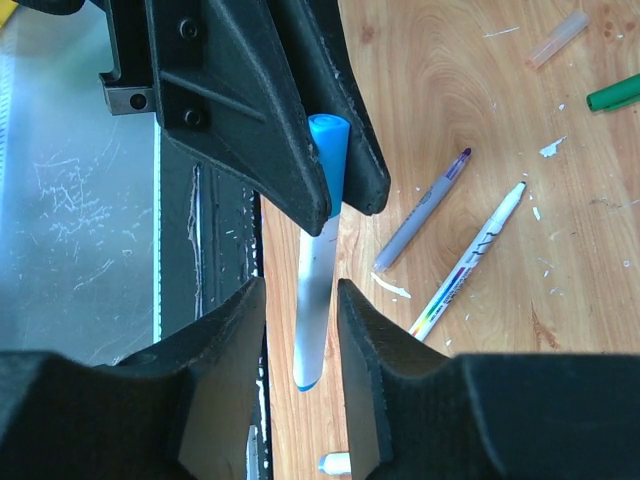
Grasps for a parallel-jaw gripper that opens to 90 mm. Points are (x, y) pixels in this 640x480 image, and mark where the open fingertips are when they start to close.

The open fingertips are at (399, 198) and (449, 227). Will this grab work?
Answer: Yes

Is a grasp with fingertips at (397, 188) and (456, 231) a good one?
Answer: Yes

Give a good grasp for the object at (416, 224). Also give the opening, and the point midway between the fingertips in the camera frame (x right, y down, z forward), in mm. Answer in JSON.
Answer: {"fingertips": [[405, 199], [442, 225]], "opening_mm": 33, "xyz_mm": [76, -18, 276]}

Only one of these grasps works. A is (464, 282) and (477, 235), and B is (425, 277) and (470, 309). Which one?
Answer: B

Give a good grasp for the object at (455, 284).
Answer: [[450, 245], [493, 273]]

